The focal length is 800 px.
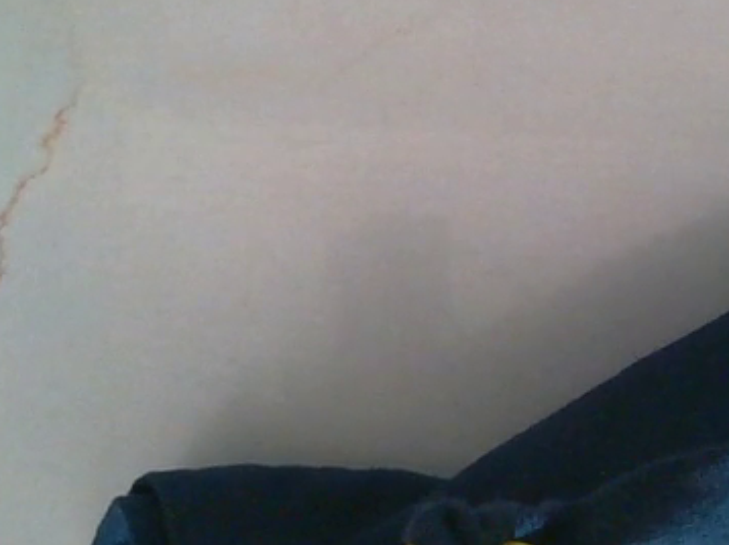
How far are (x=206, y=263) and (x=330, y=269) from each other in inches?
1.13

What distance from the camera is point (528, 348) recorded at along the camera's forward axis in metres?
0.189

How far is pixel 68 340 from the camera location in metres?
0.192

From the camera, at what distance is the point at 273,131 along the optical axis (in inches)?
7.50

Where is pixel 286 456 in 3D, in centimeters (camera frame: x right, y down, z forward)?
(-1.8, 4.3, 19.1)

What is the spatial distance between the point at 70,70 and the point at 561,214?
118 millimetres

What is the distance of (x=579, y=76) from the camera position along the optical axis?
0.188 meters

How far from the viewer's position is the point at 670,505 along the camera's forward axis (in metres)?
0.133

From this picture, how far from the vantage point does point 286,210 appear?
0.625ft

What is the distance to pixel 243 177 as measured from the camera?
0.191 meters

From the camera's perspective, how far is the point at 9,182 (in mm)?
192

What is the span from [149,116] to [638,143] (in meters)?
0.115

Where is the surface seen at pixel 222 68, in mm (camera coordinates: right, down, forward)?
(-32, -47, 191)

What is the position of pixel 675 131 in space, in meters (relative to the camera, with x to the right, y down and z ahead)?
(0.075, -0.034, 0.188)

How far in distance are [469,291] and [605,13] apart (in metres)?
0.075

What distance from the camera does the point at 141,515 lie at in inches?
7.01

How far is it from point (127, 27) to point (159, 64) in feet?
0.036
